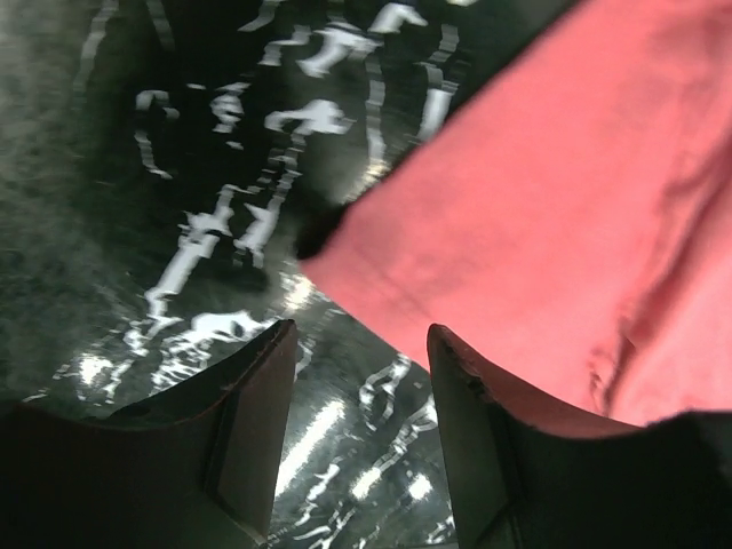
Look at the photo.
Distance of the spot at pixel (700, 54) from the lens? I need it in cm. 17.1 cm.
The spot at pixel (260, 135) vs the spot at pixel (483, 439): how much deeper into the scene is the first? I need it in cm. 4.2 cm.
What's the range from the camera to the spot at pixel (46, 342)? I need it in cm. 13.2 cm.
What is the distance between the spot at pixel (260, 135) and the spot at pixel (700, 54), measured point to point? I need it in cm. 17.2 cm.
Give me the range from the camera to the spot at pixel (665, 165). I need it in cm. 19.6 cm.
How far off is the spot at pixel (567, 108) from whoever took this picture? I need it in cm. 16.4 cm.
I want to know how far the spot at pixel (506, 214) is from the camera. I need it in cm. 18.1 cm.
